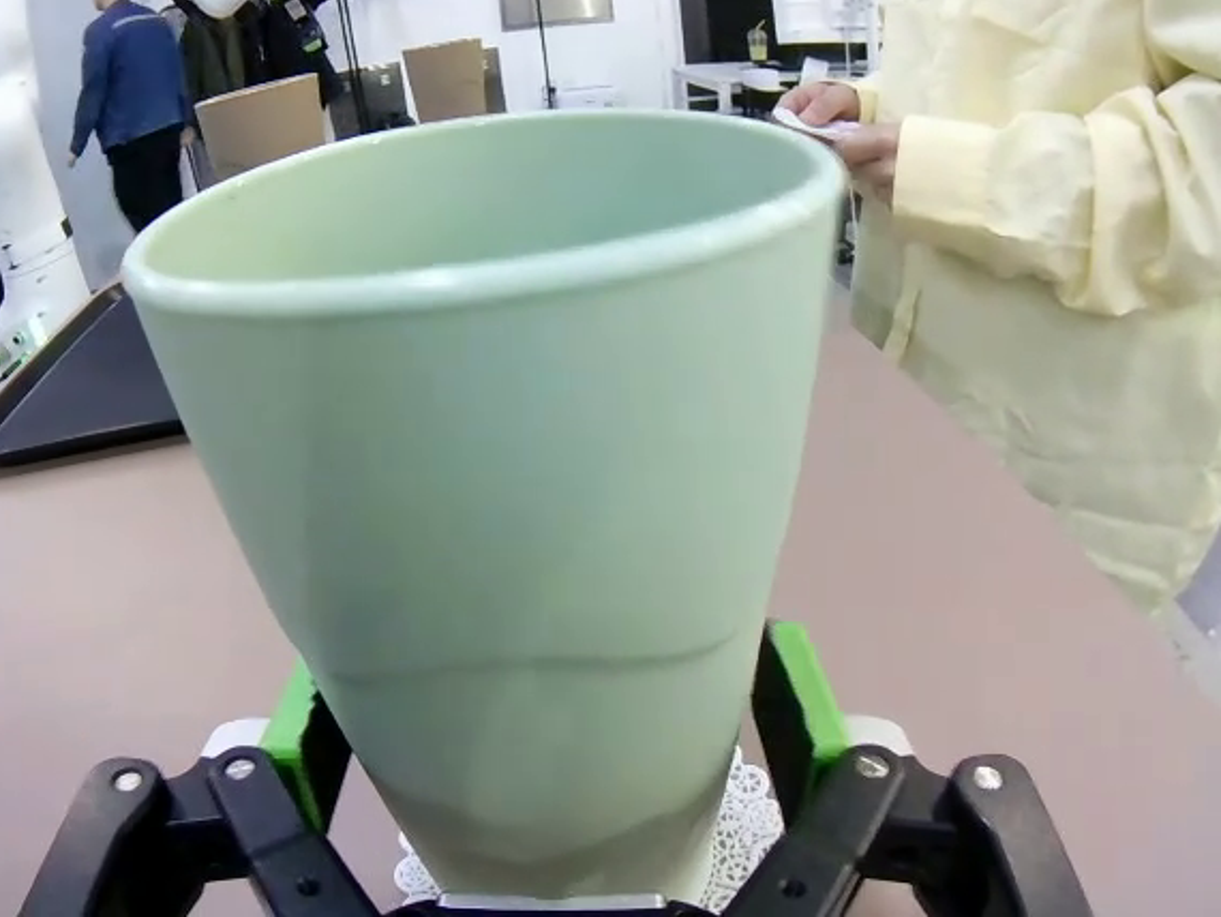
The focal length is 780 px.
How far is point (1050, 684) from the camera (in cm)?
18.8
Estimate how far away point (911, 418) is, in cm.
31.9
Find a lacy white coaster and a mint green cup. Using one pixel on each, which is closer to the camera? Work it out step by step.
Lacy white coaster: at (752, 821), depth ≈ 17.2 cm
Mint green cup: at (489, 365), depth ≈ 5.6 cm
Comparison: 5.6 < 17.2
Closer to the camera: mint green cup
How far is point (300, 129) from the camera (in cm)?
46.1
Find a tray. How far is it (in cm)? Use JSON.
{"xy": [91, 393], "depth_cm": 45.7}
